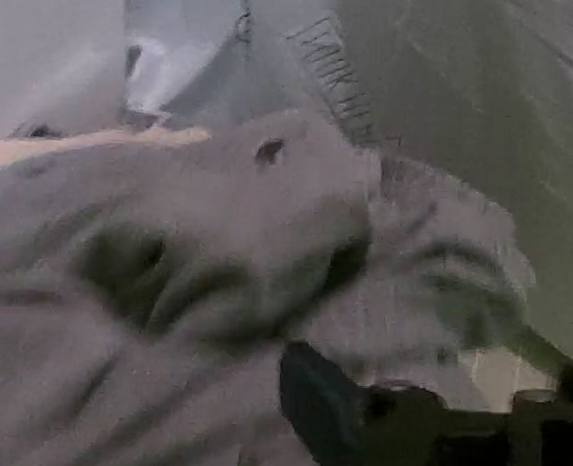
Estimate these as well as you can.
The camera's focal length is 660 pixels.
What's the distance from my viewpoint to point column 175, row 302?
A. 3 inches
B. 4 inches
C. 1 inch
D. 8 inches
=> D
Would you say point column 137, row 112 is behind point column 112, row 428, depth-wise, from the camera's view?
A. Yes
B. No
=> A
In this image, which is closer: point column 159, row 218 or point column 412, row 288?
A. point column 412, row 288
B. point column 159, row 218
=> B
Distance between point column 112, row 428 and point column 412, row 288 please
A. 11 inches
B. 7 inches
C. 17 inches
D. 5 inches
=> D
which of point column 27, row 369 and point column 513, row 153 does the camera see from farther away
A. point column 27, row 369
B. point column 513, row 153
=> B
If I drew a straight line from point column 513, row 153 to point column 137, row 112, how long would it be?
A. 58 inches
B. 6 inches
C. 12 inches
D. 26 inches
=> C
Length of the straight line joining point column 27, row 369 and point column 175, row 302?
A. 4 inches
B. 1 inch
C. 2 inches
=> C
